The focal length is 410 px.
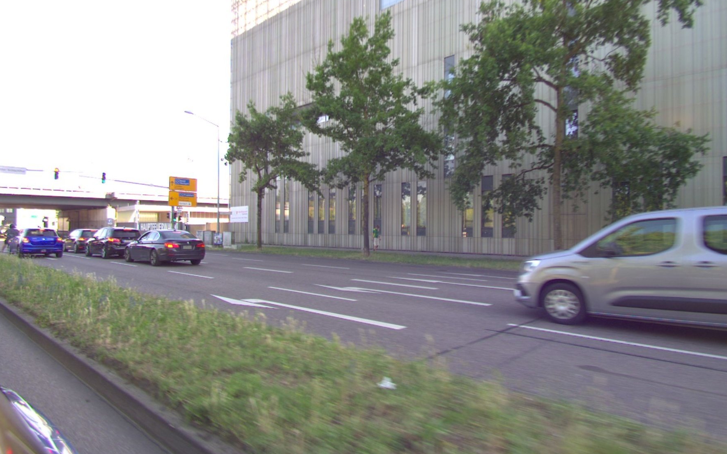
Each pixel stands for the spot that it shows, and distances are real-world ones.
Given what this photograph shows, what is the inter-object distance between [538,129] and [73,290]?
18.3m

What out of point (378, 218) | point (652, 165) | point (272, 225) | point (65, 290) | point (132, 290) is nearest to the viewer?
point (65, 290)

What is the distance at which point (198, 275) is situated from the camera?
1339 cm

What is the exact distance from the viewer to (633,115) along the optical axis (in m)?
12.9

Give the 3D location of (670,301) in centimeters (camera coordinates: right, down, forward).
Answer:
(405, 96, 540)

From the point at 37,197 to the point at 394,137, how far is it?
67528mm

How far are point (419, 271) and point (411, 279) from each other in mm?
3615

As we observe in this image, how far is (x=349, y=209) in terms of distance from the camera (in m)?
32.5

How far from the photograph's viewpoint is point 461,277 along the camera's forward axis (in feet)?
46.5

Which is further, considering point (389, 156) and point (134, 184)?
point (134, 184)

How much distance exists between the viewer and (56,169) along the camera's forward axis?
29.9 meters

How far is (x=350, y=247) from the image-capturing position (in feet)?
105

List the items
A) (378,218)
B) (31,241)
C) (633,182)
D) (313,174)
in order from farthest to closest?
(378,218), (313,174), (31,241), (633,182)

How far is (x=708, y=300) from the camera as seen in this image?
5243 millimetres

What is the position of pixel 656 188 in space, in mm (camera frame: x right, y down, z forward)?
(10272, -1316, 14318)

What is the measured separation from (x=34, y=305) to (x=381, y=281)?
322 inches

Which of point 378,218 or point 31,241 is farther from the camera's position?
point 378,218

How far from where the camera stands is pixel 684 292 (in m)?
5.33

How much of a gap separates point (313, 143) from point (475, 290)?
26.8 meters

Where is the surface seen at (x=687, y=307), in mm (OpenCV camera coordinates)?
(4146, 998, 5245)

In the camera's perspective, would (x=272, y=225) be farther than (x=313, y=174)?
Yes

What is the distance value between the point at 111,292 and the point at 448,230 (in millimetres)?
21296

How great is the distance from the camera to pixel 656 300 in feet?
18.3
